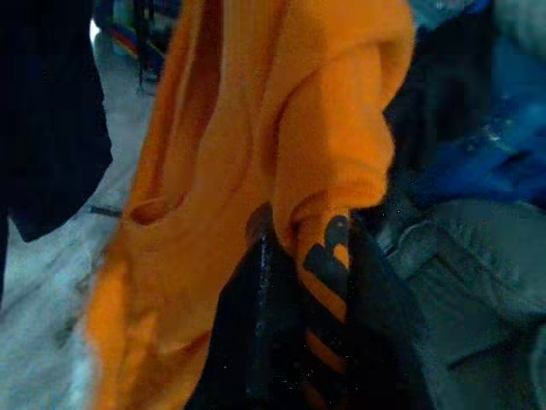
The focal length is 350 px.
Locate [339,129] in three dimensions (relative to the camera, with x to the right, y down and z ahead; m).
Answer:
(0.012, -0.013, 0.064)

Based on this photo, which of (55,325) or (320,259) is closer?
(320,259)

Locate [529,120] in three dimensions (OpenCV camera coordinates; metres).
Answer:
(0.353, -0.109, 0.471)

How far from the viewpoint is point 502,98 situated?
1.642 ft

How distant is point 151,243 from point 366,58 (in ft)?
0.42

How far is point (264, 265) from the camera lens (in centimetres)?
6.2

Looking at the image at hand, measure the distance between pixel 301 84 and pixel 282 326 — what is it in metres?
0.04

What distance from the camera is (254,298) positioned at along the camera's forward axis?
0.06 m

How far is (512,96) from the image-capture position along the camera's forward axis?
491 mm

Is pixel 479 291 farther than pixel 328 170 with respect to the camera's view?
Yes

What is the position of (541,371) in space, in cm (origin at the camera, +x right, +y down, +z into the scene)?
(28.8, 18.4, 36.8)

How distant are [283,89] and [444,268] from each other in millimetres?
533

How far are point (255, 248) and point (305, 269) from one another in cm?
1.0

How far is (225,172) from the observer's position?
4.56 inches

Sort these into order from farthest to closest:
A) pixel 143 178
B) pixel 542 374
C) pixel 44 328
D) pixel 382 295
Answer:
pixel 44 328
pixel 542 374
pixel 143 178
pixel 382 295

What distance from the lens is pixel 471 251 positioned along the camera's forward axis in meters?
0.48

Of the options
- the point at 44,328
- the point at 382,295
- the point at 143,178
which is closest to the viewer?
the point at 382,295

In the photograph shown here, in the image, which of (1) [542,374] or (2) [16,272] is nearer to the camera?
(1) [542,374]

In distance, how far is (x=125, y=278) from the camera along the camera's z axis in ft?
0.58

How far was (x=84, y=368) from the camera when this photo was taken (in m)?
0.67

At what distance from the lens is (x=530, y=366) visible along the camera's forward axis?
1.248 feet

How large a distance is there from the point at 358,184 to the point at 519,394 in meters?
0.47

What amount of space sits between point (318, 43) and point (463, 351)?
1.739 feet
